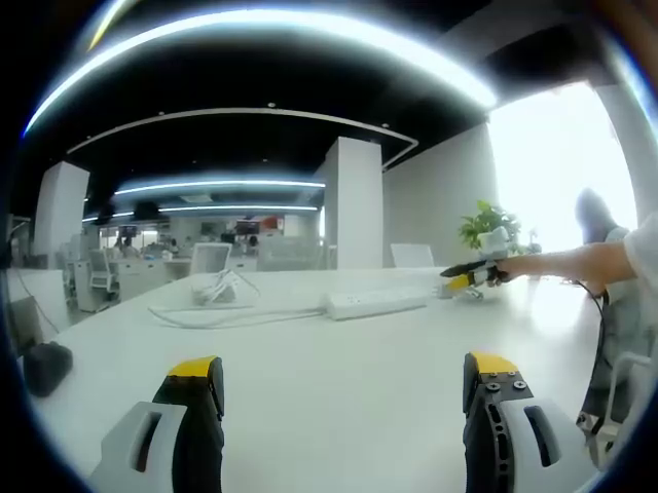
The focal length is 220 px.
pixel x=355, y=258 camera depth:
333 centimeters
pixel x=479, y=350 camera depth:
21 centimeters
pixel x=378, y=221 camera depth:
339 centimeters
pixel x=374, y=191 camera depth:
333 centimeters
pixel x=234, y=172 camera depth:
406 centimeters
pixel x=385, y=297 camera depth:
37 centimeters
pixel x=376, y=249 distance from viewpoint:
341 centimeters
pixel x=376, y=249 to pixel x=355, y=258 dist:
39 centimeters
